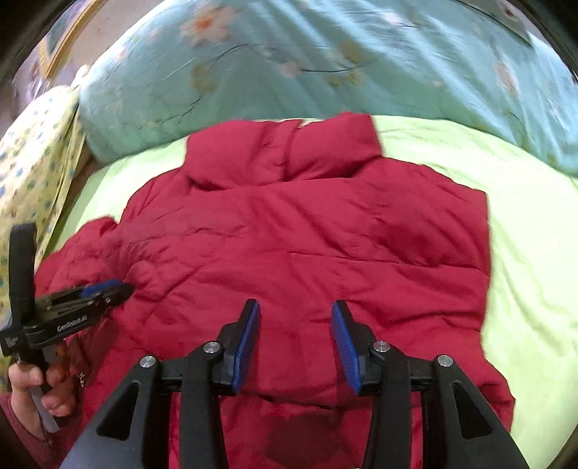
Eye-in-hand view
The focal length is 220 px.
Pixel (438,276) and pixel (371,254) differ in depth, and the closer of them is pixel (438,276).
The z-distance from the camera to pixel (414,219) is 13.0 centimetres.
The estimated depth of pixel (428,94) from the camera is 23.7 centimetres.
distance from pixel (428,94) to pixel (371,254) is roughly 30.4 centimetres
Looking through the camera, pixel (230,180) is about 23.2 centimetres away.
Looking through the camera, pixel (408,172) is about 19.0 centimetres away.
